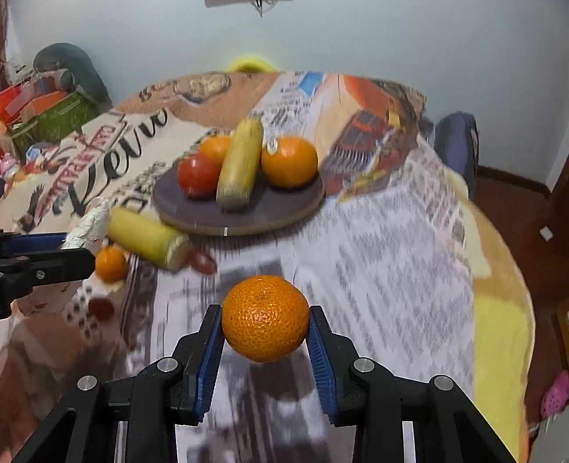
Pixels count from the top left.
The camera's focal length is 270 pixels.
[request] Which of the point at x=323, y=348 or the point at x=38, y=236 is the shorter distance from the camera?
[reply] the point at x=323, y=348
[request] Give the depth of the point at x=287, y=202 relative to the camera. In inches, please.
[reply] about 11.3 inches
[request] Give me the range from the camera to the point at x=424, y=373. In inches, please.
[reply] about 6.2 inches
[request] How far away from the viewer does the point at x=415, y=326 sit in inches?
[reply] about 7.3 inches
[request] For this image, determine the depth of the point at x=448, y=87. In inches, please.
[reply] about 42.1 inches
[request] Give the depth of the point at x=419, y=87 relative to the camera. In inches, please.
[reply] about 43.7 inches
